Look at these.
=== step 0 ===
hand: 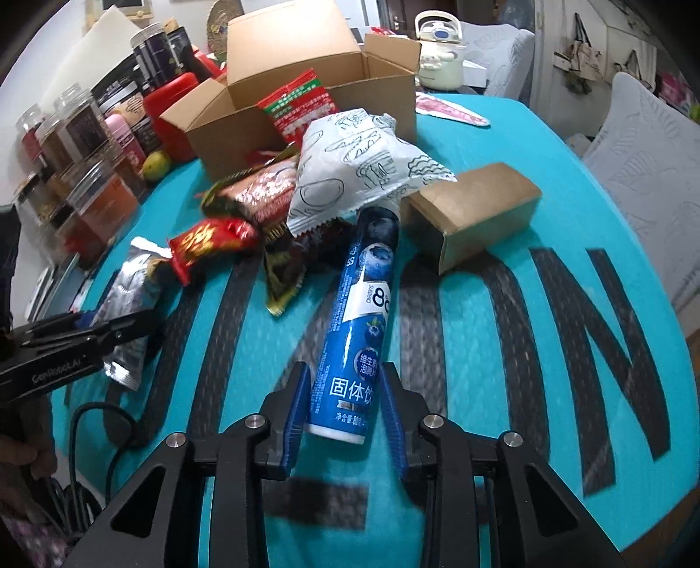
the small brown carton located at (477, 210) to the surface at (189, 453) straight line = 177mm
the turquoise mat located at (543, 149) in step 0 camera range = 224mm
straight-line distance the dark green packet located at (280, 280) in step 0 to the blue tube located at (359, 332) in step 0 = 68mm
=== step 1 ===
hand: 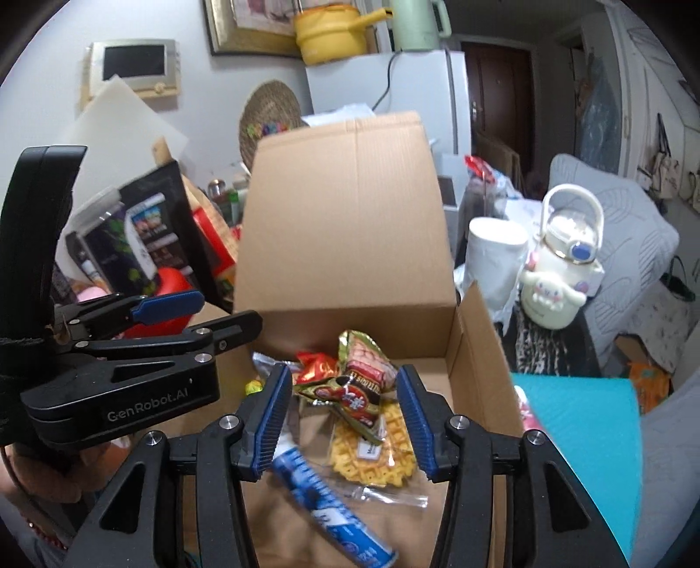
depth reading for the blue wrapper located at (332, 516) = 150mm
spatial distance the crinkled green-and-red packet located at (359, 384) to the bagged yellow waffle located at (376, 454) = 62mm
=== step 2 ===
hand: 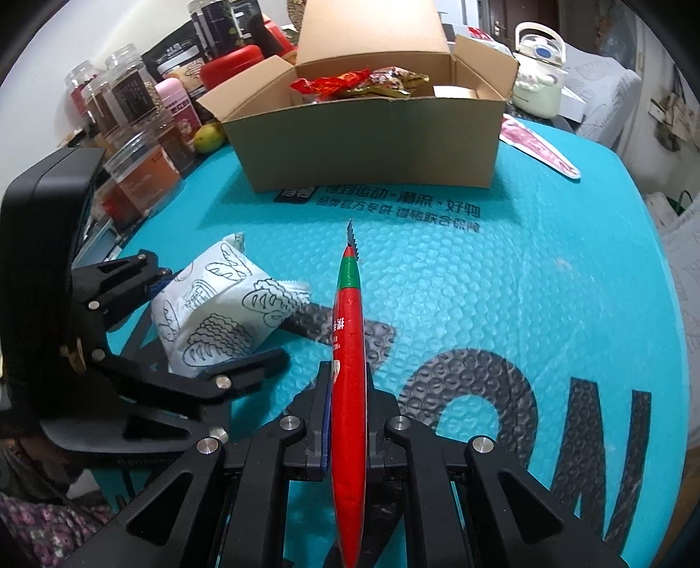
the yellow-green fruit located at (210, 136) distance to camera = 334mm
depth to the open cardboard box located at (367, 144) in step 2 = 187mm
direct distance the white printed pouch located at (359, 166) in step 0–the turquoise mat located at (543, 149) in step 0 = 282mm
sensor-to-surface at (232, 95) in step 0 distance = 332mm
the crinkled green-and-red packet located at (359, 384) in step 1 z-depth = 212mm
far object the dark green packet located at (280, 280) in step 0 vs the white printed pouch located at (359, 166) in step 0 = the dark green packet
